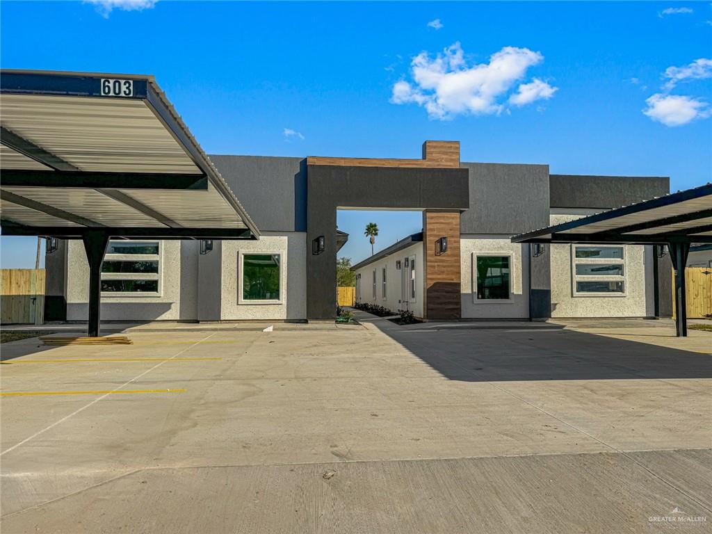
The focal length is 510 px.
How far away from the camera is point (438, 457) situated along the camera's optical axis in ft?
15.4

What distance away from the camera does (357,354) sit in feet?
37.9

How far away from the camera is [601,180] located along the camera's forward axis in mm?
21359

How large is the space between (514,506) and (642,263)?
21145 millimetres

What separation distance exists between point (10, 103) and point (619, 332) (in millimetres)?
16808

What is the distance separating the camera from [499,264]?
2061 centimetres

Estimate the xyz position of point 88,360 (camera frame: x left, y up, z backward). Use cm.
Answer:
(562, -197, -1062)

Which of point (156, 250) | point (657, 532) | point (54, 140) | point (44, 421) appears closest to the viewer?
point (657, 532)

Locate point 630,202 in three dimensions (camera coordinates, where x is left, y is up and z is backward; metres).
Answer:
(-11.70, 2.74, -21.48)

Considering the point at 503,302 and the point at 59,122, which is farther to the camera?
the point at 503,302

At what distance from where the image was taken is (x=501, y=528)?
11.1 feet

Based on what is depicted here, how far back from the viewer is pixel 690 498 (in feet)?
12.5

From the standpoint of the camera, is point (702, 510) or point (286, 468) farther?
point (286, 468)

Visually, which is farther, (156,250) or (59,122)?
(156,250)

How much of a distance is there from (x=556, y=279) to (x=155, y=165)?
17062mm

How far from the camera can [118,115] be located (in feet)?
21.2

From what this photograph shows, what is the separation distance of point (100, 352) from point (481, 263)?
14.2 metres

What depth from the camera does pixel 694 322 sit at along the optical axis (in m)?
20.2

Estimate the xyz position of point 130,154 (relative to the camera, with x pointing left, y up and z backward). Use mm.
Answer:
(3713, 1859, -8312)

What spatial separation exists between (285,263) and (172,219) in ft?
20.2

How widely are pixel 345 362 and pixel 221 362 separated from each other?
99.0 inches

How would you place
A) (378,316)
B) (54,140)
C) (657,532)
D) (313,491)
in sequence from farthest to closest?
1. (378,316)
2. (54,140)
3. (313,491)
4. (657,532)

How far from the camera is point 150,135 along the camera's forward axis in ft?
24.0
